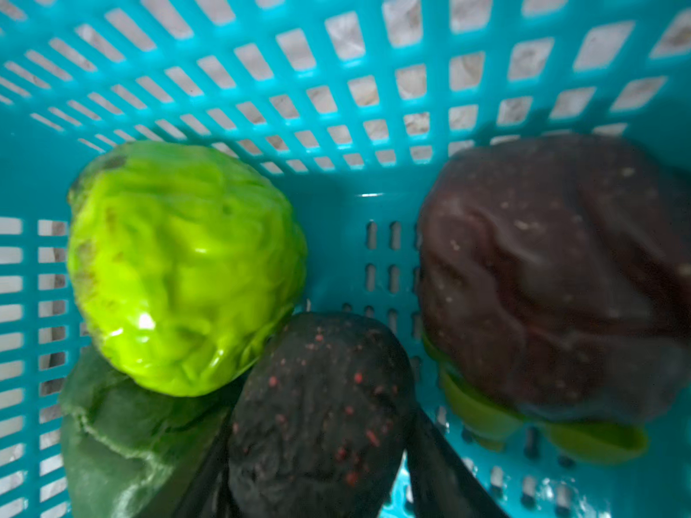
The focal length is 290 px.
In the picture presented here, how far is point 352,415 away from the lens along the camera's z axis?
2.63 inches

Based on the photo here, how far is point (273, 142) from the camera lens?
8.9cm

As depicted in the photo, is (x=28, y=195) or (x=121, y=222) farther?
(x=28, y=195)

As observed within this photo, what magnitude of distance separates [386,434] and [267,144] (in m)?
0.082

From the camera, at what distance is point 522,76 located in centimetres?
6.0

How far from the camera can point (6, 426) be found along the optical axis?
103 millimetres

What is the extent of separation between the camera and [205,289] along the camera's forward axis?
0.069m

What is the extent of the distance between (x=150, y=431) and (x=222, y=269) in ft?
0.194

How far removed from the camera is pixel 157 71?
2.53 inches

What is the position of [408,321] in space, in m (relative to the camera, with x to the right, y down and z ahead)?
(0.022, 0.021, 0.109)

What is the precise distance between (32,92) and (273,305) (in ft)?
0.293

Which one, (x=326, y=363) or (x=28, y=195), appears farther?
(x=28, y=195)

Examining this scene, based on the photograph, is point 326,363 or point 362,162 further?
point 362,162

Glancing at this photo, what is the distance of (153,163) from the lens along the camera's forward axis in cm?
6.8

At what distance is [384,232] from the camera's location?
0.111 metres

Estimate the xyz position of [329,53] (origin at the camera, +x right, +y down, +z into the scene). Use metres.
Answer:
(-0.003, -0.038, 0.057)

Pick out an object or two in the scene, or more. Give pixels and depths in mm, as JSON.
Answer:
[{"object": "light green fruit", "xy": [181, 269], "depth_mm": 66}, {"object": "brownish round fruit", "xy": [562, 277], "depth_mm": 51}, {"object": "perforated basket walls", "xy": [339, 67], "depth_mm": 60}, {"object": "dark red-speckled fruit", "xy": [321, 394], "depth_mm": 69}]

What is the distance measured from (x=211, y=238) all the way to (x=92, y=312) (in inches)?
1.32
